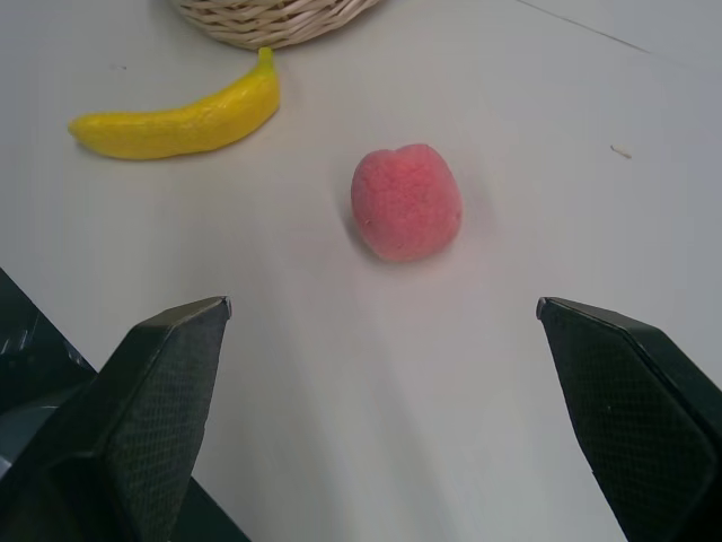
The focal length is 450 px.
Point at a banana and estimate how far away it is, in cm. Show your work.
Position in the image: (227, 115)
Edges: (96, 152), (279, 83)
Span in pixels = √((279 - 96)² + (152 - 83)²) = 196 px
Real span ≈ 13.1 cm
Depth = focal length × real span / span in pixels = 450 × 13.1 / 196 = 30.1 cm
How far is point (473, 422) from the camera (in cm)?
21.4
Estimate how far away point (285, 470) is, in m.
0.212
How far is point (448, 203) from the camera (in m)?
0.221
